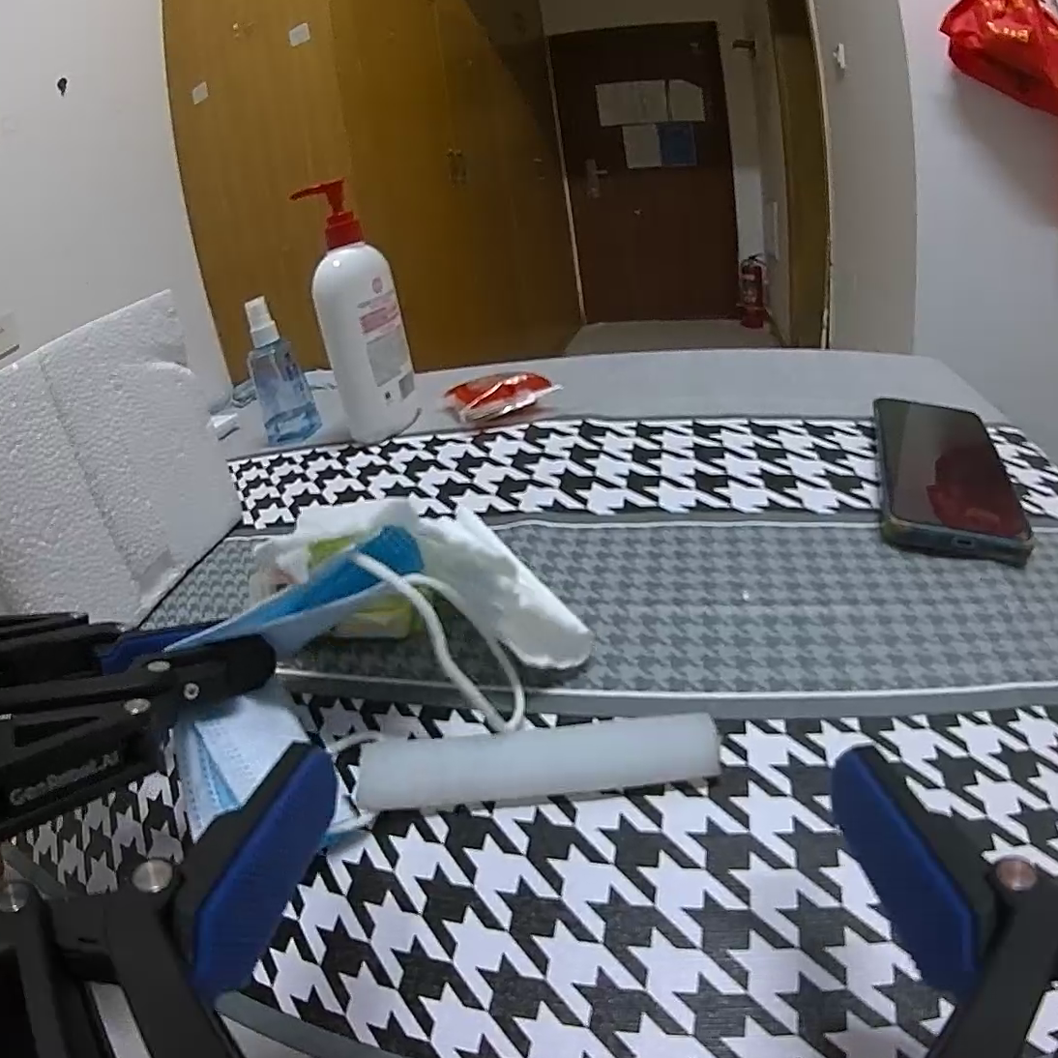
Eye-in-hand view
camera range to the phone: 24.5 cm.
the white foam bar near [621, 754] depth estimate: 16.3 cm.
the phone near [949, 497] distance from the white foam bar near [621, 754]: 20.5 cm.
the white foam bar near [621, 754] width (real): 2.1 cm.
